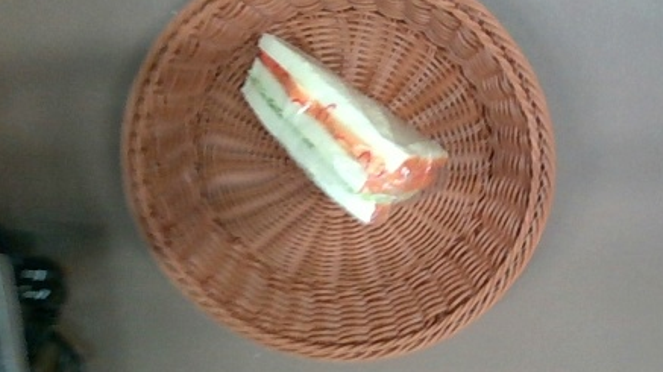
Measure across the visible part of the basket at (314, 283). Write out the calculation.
True size ≈ 28.6 cm
Opposite edges: (147, 59), (531, 251)
Size in pixels = √((531 - 147)² + (251 - 59)²) = 429 px
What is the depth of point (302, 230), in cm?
45.5
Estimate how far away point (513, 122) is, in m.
0.401
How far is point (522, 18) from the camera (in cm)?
42.1
